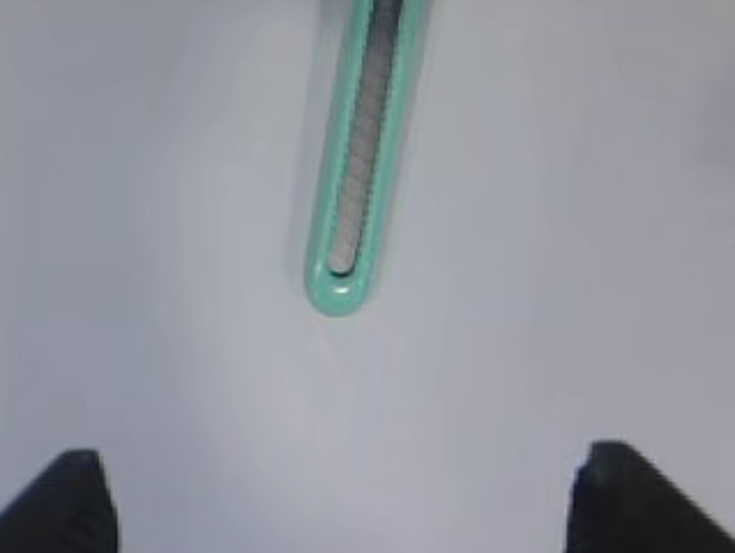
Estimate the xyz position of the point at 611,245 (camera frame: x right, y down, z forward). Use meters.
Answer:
(0.060, -0.008, 0.278)

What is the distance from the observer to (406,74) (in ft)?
0.85

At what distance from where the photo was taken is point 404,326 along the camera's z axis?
27.7 centimetres

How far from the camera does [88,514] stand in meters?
0.10

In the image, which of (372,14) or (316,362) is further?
(316,362)

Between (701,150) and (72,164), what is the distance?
0.15 m

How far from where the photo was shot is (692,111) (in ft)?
0.90

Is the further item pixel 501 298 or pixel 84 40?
pixel 501 298

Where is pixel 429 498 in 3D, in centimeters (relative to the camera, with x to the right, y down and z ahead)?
(1.6, 5.6, 28.6)

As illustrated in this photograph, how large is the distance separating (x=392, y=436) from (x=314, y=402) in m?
0.02

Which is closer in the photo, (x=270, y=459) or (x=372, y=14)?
(x=372, y=14)

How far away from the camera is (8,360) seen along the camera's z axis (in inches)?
10.59

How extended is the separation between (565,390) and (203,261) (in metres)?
0.10

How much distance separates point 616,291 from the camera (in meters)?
0.28

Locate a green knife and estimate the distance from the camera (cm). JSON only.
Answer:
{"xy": [381, 79], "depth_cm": 25.9}

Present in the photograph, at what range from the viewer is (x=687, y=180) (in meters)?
0.28

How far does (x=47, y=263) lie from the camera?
0.870 feet

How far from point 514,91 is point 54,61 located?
10.7 centimetres
